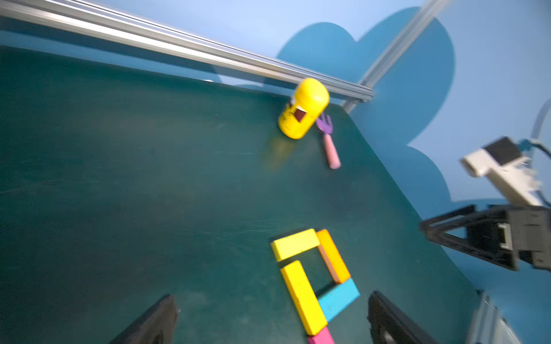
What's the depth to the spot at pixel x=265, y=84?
49.1 centimetres
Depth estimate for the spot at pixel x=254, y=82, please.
47.3 centimetres
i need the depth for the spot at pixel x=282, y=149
42.3 centimetres
